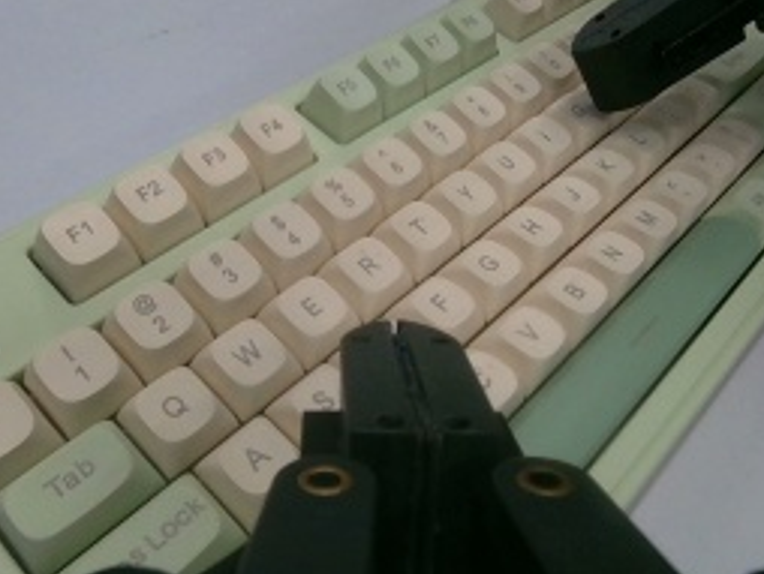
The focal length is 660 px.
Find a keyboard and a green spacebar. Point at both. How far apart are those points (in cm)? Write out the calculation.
Keyboard: at (73, 386), depth ≈ 12.7 cm
Green spacebar: at (569, 419), depth ≈ 14.1 cm
Difference across the image ≈ 10.2 cm
Depth difference = 14.1 - 12.7 = 1.4 cm
Distance = sqrt(difference across the image^2 + depth difference^2) = sqrt(10.2^2 + 1.4^2) = 10.3 cm
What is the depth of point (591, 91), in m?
0.188
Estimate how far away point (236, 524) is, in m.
0.122
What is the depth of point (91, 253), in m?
0.143
